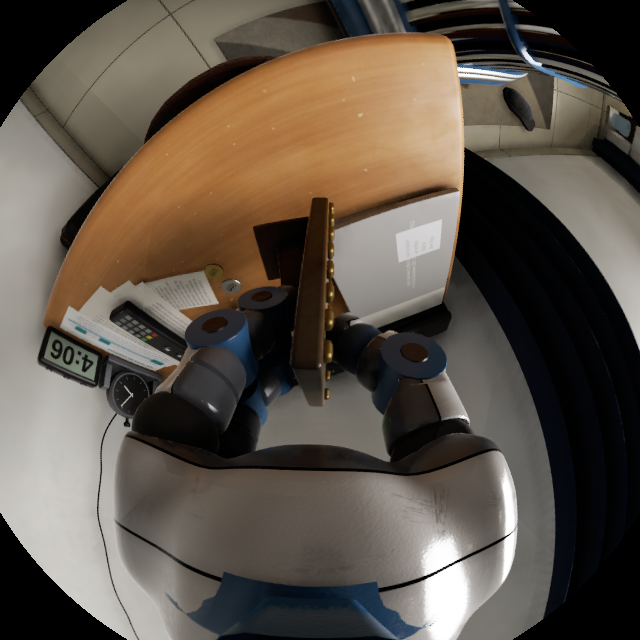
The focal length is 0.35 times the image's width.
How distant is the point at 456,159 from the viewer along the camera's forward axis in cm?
13.3

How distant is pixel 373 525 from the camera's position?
21mm

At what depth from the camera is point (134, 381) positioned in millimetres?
303

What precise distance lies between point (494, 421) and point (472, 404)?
5.5 cm

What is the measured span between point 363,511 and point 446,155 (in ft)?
0.720

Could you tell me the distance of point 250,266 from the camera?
204mm

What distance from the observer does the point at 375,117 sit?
0.105 metres

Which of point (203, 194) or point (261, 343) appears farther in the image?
point (203, 194)

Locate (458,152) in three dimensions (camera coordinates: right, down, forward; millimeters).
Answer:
(117, -142, 127)

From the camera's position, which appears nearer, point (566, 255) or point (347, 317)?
point (347, 317)

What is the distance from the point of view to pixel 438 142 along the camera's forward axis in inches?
4.76

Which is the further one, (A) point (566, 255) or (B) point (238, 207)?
(A) point (566, 255)

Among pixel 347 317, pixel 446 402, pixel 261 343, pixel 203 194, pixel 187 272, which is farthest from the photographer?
pixel 187 272

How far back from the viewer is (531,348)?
19.7 cm

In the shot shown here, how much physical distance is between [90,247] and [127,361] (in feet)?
0.865

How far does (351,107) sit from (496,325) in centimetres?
42.8

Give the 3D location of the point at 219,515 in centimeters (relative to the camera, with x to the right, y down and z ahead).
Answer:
(-1.5, 2.9, 2.2)

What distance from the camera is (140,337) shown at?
8.91 inches

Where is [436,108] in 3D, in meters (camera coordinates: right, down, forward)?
(0.085, -0.153, 0.095)

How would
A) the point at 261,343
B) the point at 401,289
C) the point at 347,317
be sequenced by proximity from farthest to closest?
the point at 401,289 → the point at 347,317 → the point at 261,343

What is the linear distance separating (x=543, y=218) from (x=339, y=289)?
475 millimetres

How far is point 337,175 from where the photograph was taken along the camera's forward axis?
0.469 feet

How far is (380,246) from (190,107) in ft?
0.628
